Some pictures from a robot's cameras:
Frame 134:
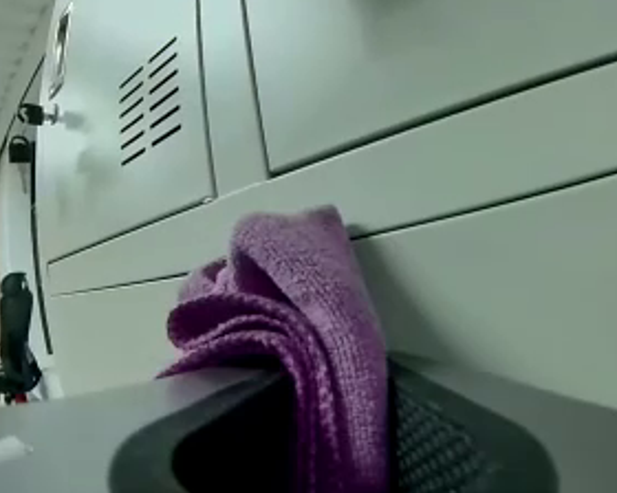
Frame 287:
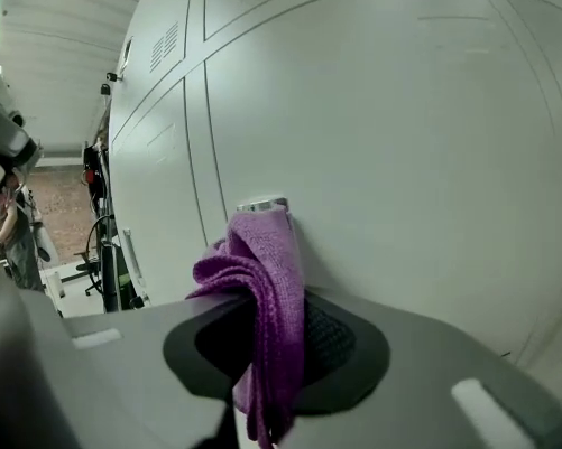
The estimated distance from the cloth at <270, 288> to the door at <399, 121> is five inches.
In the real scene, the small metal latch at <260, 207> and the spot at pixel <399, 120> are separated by four inches, point to point.
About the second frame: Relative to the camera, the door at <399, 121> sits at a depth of three inches.
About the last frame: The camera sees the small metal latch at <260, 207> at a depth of five inches.
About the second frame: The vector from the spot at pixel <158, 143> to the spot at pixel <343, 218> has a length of eight inches.
